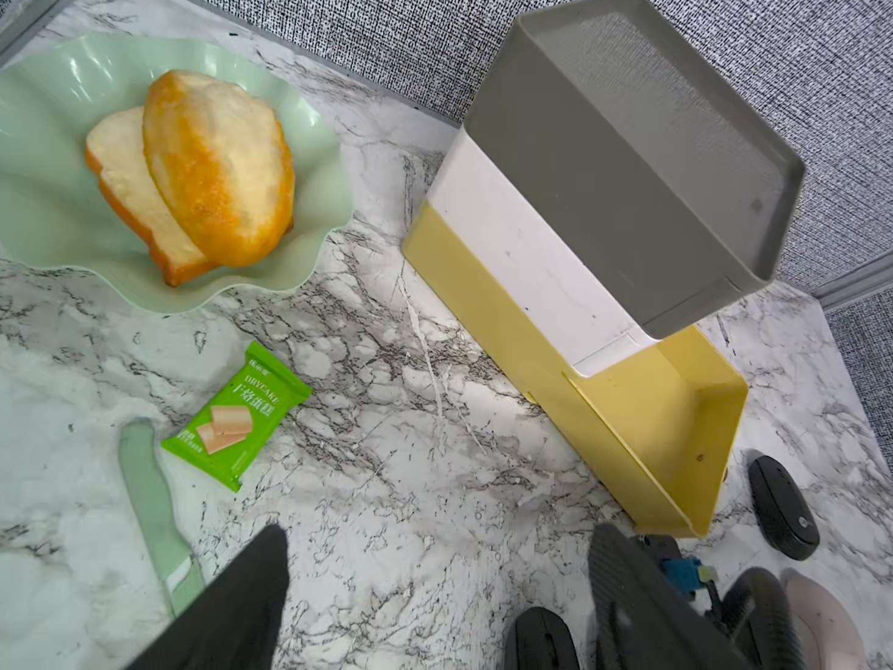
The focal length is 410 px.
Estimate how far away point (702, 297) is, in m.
0.228
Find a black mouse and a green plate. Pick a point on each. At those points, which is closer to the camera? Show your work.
Black mouse: at (787, 523), depth ≈ 41.5 cm
Green plate: at (47, 99), depth ≈ 27.5 cm
Comparison: 27.5 < 41.5
Closer: green plate
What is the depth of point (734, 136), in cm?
30.5
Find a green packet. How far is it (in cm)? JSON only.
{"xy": [267, 386], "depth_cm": 28.5}
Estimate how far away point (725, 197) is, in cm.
25.6
